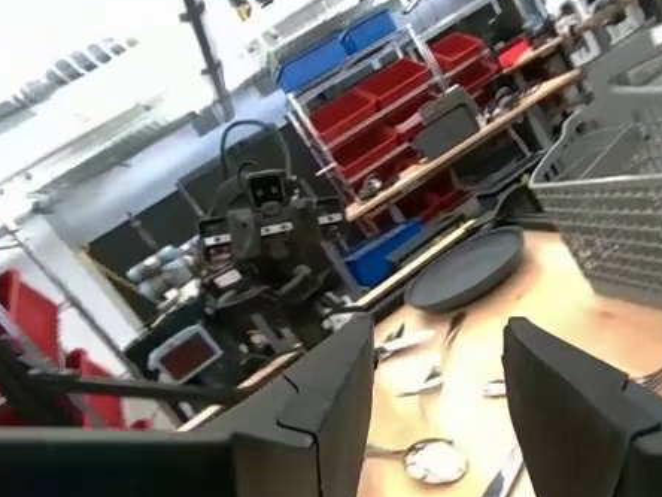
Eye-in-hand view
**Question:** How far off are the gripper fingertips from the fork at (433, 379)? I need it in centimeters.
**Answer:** 41.9 cm in a straight line.

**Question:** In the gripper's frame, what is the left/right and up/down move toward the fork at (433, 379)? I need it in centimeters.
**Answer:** Shift 3.0 cm right and 25.4 cm down.

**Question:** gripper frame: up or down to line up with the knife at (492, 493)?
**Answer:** Shift down.

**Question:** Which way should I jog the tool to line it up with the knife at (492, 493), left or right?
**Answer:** Confirmed: right.

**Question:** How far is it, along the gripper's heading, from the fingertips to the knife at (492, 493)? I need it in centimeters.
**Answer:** It's 15.3 cm.

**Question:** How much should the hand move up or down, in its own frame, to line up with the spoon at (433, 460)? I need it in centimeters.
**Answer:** It's 24.4 cm down.

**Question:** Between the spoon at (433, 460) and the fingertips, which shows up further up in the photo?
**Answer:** The fingertips are further up in the photo.

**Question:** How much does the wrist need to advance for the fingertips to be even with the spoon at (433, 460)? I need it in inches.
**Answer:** Approximately 8.2 in.

